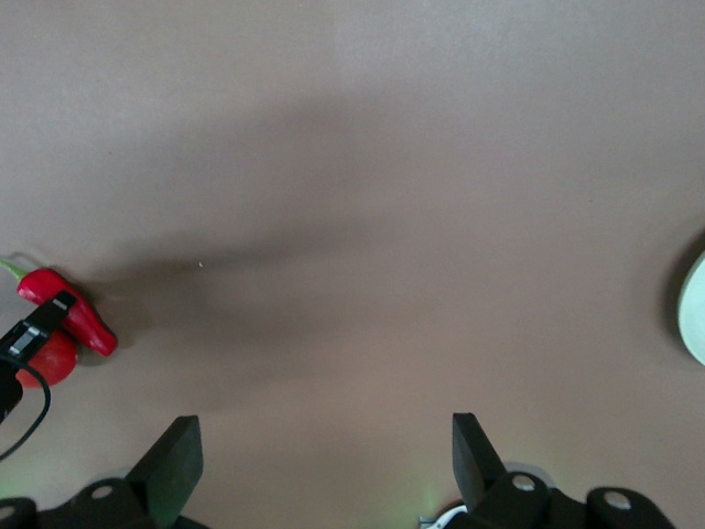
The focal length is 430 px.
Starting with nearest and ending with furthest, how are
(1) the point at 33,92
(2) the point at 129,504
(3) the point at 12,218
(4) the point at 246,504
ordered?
(2) the point at 129,504 → (1) the point at 33,92 → (3) the point at 12,218 → (4) the point at 246,504

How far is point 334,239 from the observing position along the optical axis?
1.573ft

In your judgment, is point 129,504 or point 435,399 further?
point 435,399

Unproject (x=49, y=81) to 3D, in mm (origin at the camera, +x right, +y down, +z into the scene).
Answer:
(-309, -187, 427)

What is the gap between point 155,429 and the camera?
63.9 centimetres

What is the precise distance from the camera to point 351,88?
1.339ft

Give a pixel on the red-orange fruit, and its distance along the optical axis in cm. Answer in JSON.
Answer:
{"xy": [50, 359], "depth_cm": 52.2}

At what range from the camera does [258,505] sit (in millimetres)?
701

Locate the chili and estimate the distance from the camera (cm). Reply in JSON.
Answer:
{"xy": [88, 324], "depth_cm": 51.9}

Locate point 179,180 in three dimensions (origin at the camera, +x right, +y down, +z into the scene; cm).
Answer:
(-19.2, -9.4, 46.3)

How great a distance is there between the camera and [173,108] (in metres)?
0.429

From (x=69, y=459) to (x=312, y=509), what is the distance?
1.321ft

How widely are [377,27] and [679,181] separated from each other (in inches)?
13.12

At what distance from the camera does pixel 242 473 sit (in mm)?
667

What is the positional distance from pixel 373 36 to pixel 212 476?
2.182 feet

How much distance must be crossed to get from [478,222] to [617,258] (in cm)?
15.9

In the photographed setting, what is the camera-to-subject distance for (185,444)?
135mm

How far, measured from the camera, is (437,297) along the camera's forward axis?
50.1 cm

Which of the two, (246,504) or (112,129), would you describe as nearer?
(112,129)
